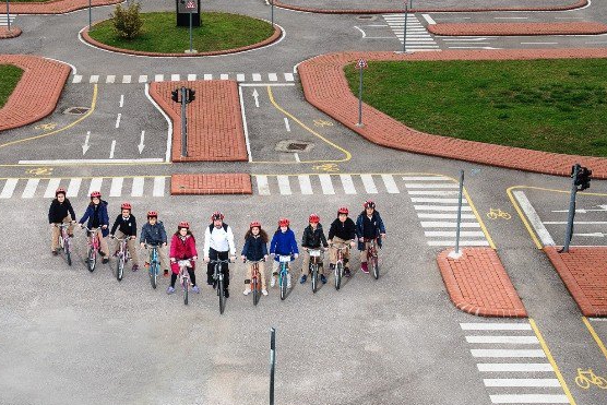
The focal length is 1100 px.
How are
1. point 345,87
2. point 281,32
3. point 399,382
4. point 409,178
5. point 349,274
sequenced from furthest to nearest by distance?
1. point 281,32
2. point 345,87
3. point 409,178
4. point 349,274
5. point 399,382

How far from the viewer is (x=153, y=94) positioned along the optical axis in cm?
4375

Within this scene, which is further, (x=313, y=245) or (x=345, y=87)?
(x=345, y=87)

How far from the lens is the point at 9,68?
153 ft

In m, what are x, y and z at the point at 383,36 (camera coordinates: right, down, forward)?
(3.84, -8.00, 53.91)

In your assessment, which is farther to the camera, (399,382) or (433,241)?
(433,241)

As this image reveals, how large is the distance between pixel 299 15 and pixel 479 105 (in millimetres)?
17470

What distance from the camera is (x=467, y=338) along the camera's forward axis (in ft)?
85.3

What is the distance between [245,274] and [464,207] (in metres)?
8.29

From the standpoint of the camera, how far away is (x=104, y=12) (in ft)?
190

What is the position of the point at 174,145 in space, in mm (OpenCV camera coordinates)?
(-4483, -1971, 37884)

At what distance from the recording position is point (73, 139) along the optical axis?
38.6 m

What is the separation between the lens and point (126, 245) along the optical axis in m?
28.4

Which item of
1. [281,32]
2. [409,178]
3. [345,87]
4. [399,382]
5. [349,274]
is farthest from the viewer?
[281,32]

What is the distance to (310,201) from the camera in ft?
110

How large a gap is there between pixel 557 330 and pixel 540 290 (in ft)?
6.82

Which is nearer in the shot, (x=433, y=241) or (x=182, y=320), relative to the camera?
(x=182, y=320)

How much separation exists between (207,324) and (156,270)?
2553 mm

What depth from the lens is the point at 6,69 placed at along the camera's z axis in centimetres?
4641

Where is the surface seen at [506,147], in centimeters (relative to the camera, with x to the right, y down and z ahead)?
(690, -185, 3826)

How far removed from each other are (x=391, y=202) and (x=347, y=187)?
1733 mm

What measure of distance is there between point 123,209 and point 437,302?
8.29m

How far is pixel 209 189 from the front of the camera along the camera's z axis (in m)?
34.0
